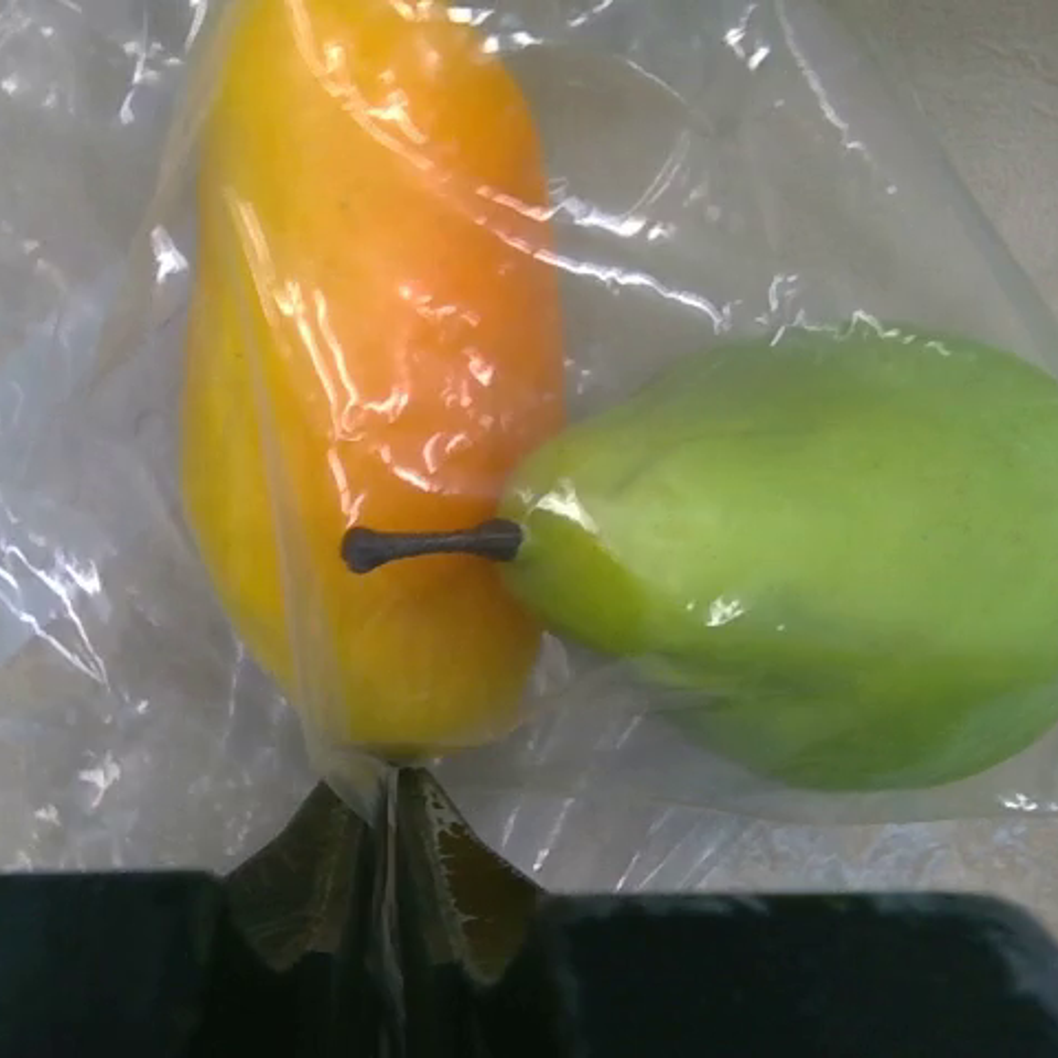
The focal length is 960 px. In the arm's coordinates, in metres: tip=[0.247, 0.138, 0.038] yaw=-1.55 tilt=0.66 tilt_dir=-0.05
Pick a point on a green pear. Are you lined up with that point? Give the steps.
Green pear: at (818, 530)
Where the gripper would land if it went straight down: (373, 717)
Gap right in the picture ≈ 0.055 m
Gap up in the picture ≈ 0.039 m
Picture right, in the arm's axes = (cos(yaw), sin(yaw)) = (cos(-1.55), sin(-1.55)) = (0.021, -1.000)
Picture up, in the arm's axes = (-sin(yaw), cos(yaw)) = (1.000, 0.021)
Move = gap right * picture right + gap up * picture up = 0.055 * (0.021, -1.000) + 0.039 * (1.000, 0.021) = (0.040, -0.054) m
Target = tip + move = (0.247, 0.138) + (0.040, -0.054) = (0.287, 0.084) m
Length of the move = sqrt(0.040^2 + (-0.054)^2) = 0.067 m
Lined up (within 0.02 m)? 0.067 >= 0.02, so no
